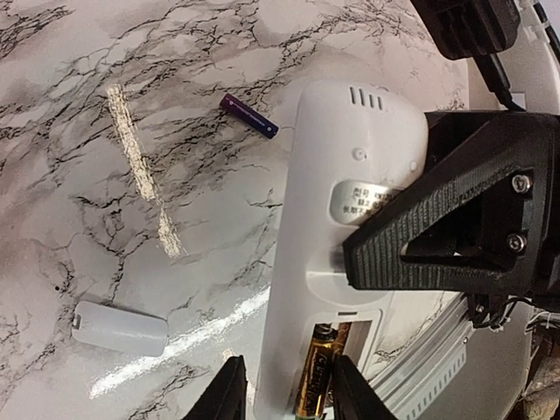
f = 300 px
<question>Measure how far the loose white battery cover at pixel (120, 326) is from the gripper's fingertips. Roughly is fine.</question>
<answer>Around 0.12 m</answer>
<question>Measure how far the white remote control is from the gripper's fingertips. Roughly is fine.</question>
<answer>Around 0.05 m</answer>
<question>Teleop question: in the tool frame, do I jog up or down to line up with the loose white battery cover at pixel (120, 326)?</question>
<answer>Down</answer>
